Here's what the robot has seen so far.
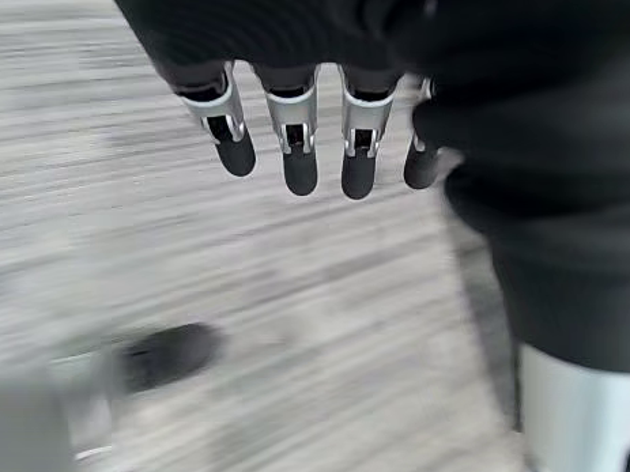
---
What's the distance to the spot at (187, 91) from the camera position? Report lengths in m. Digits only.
0.123
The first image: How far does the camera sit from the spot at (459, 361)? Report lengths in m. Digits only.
0.809
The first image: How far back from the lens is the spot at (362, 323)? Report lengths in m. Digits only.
0.719
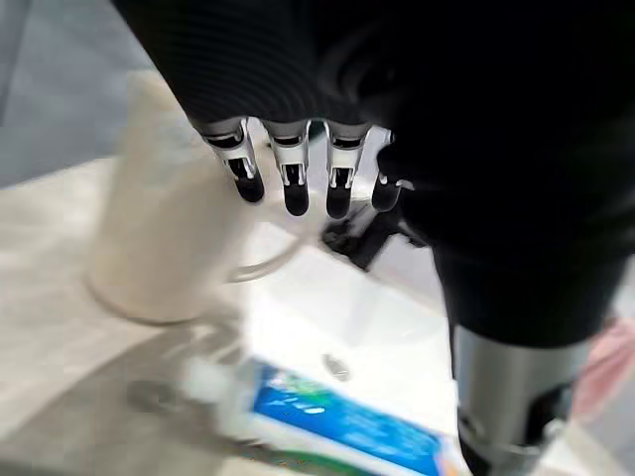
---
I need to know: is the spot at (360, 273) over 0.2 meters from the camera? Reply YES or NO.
YES
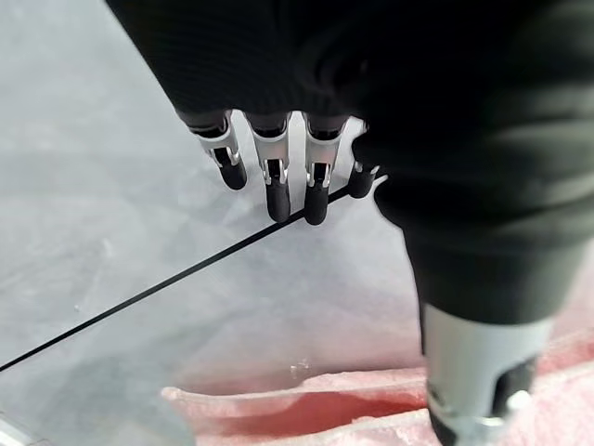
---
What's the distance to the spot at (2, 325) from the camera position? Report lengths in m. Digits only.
0.288
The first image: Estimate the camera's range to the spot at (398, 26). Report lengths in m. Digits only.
0.066
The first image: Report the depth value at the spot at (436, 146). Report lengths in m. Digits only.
0.078
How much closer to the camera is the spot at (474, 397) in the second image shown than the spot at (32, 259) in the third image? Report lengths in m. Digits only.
0.172
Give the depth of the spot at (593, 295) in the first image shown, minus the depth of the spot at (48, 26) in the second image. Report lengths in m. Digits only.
-0.352
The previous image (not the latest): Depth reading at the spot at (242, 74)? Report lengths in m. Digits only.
0.072
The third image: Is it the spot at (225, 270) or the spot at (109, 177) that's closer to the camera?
spot at (109, 177)
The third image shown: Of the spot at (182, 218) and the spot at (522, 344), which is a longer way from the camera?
spot at (182, 218)
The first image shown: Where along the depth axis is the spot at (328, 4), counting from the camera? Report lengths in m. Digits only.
0.072
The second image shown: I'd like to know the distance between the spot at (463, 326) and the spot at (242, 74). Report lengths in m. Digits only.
0.076
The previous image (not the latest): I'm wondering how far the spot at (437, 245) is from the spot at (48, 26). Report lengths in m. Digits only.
0.624
